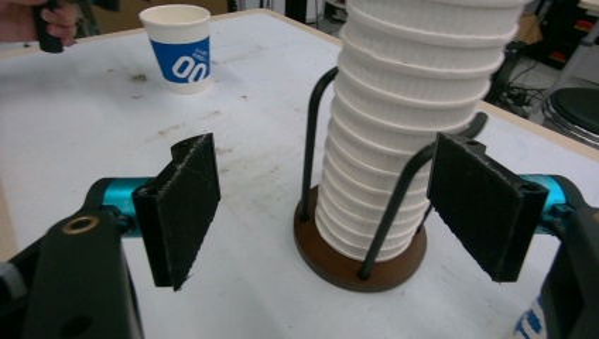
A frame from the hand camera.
Query: How far from the camera would you say pixel (514, 61) is? Tell me briefly.
Result: The depth is 63.2 inches.
Query: How far is it from pixel (318, 242) over to pixel (40, 212)? Tell me briefly.
Result: Roughly 9.0 inches in a straight line.
Query: Is it the case that pixel (585, 24) is closer to the camera than pixel (455, 27)? (yes/no)
Result: no
Query: Any idea how far pixel (585, 24) is from pixel (455, 27)? Tell me briefly.
Result: Estimated: 112.4 inches.
Query: Is the distance from the camera to pixel (267, 209) smaller than the distance from the camera to pixel (403, 82)? (yes/no)
Result: no
